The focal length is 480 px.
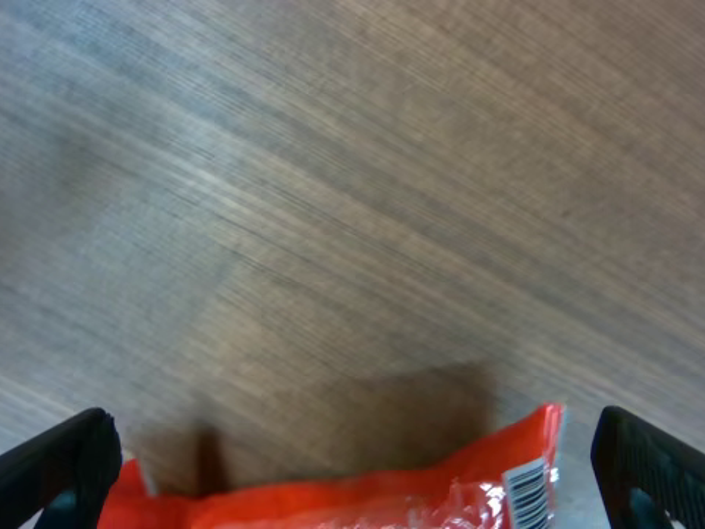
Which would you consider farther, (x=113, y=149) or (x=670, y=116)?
(x=670, y=116)

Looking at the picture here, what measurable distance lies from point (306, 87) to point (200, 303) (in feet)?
0.261

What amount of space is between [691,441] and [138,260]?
0.698 ft

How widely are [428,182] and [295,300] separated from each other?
6.1 centimetres

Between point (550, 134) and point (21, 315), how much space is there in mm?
188

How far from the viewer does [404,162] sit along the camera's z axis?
0.166 m

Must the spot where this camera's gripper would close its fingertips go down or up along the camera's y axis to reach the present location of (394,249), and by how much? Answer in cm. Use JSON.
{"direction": "up", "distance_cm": 3.9}

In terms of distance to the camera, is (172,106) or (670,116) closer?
(172,106)

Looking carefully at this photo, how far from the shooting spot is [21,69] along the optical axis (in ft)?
0.475

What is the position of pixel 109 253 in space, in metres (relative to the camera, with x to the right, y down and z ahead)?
(-0.075, -0.003, 0.146)

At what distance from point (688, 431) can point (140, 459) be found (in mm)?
199

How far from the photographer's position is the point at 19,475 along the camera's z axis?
2.73 inches

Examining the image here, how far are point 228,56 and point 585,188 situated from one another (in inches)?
5.39

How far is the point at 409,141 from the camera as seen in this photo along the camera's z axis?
0.548ft

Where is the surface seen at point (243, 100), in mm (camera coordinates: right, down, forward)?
(-36, -54, 157)

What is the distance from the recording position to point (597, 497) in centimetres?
17.3

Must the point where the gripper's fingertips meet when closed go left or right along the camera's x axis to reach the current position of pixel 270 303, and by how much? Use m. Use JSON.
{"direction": "left", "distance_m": 0.026}

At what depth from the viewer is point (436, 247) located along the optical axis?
16.7 cm

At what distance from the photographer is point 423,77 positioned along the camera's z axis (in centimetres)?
16.9

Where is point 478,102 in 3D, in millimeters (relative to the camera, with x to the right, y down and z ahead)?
(46, -59, 173)

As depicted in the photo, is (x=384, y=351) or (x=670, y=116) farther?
(x=670, y=116)

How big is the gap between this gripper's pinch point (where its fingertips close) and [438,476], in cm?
6.9

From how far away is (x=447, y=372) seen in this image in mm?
165

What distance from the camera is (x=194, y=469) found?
14.8cm

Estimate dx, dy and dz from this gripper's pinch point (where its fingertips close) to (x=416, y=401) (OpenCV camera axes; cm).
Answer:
(2.2, 1.3, 6.7)
